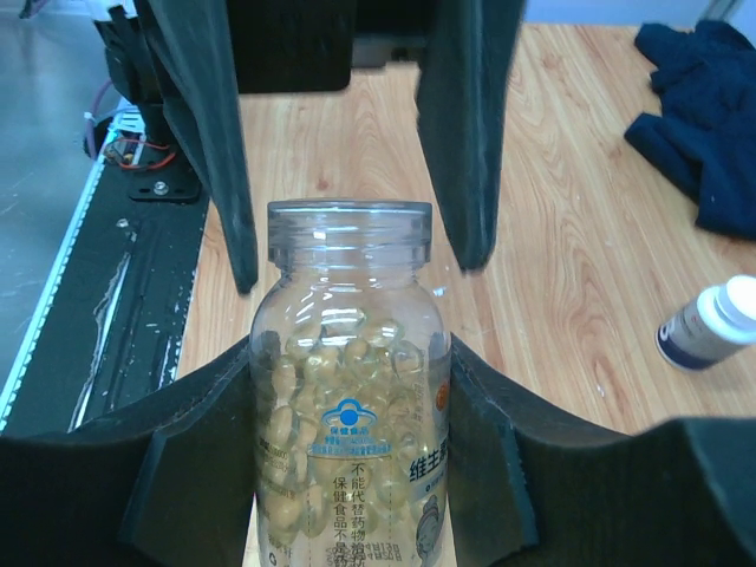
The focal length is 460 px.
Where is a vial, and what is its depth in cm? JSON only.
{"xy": [715, 325], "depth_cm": 34.8}
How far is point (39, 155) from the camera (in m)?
0.488
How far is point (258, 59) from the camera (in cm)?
14.3
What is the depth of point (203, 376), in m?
0.102
